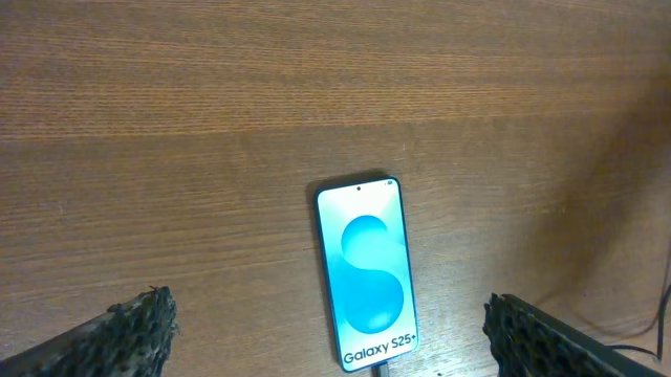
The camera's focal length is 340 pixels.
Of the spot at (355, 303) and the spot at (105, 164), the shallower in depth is the spot at (105, 164).
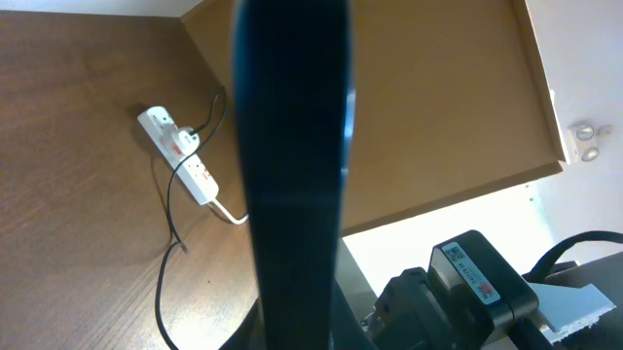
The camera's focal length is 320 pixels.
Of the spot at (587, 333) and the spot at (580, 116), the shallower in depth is the spot at (587, 333).
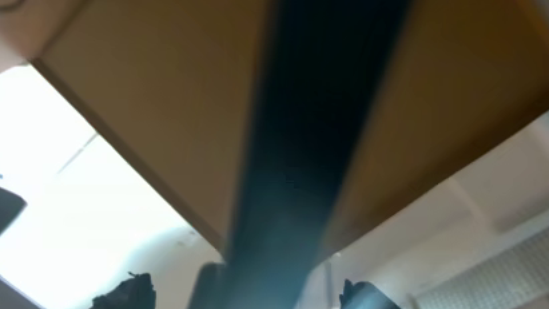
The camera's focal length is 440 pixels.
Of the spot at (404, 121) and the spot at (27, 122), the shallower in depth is the spot at (404, 121).
